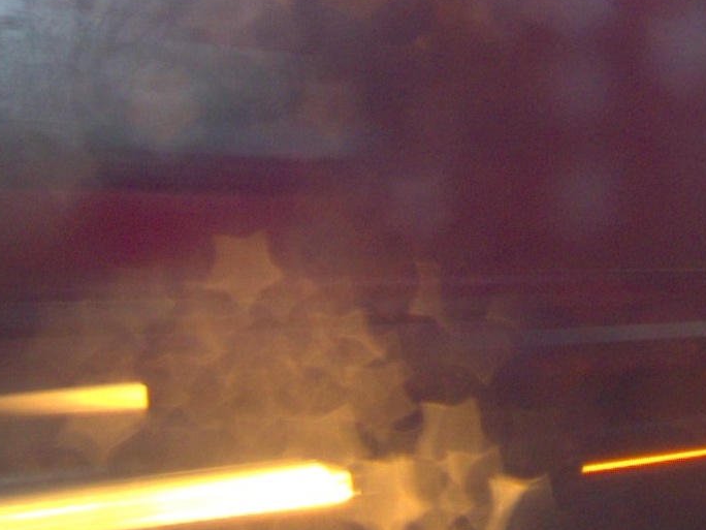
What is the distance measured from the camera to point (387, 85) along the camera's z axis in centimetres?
586

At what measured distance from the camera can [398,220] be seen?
3.57m

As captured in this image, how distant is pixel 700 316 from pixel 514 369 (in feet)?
3.09

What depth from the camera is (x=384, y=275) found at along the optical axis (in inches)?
145

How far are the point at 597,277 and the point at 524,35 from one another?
90cm

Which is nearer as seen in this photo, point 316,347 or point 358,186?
point 358,186

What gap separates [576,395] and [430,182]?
3.14 ft

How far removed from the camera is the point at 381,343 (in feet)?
11.9

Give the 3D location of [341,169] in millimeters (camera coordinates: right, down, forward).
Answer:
(-49, -349, 3884)

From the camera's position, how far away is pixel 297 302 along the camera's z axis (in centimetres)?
405

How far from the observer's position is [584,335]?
3.79 meters

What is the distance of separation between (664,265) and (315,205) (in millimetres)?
1395

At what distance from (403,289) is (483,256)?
0.33 meters

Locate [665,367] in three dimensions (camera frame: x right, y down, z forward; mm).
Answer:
(1263, 396, 4226)

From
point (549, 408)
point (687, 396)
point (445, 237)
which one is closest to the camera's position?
point (445, 237)

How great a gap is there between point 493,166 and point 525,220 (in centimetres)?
23

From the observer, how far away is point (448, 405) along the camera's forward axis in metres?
3.55

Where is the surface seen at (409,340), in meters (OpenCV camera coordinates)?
(0.19, 0.25, 3.54)

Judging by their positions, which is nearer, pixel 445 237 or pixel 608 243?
pixel 445 237

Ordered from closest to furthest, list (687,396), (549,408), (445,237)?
(445,237), (549,408), (687,396)

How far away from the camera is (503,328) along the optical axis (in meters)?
3.63

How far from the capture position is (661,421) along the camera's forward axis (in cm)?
407
